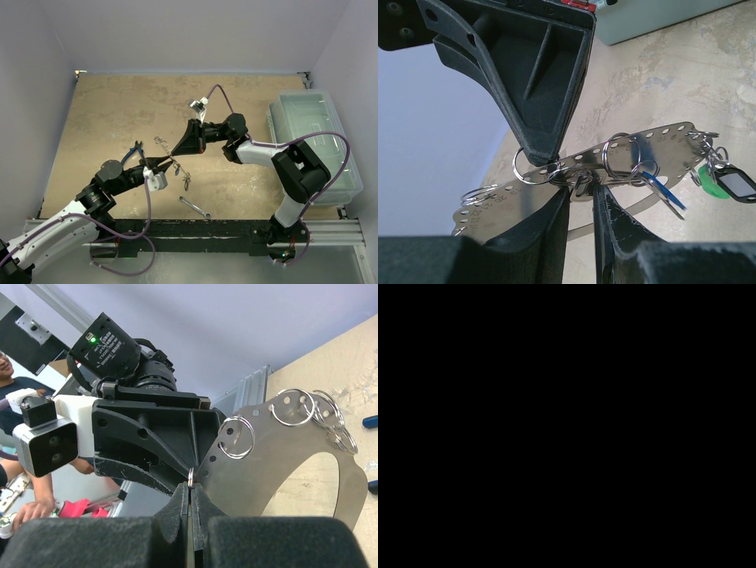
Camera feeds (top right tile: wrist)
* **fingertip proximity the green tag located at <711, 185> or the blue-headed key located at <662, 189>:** blue-headed key
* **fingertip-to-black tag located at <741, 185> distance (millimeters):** 93
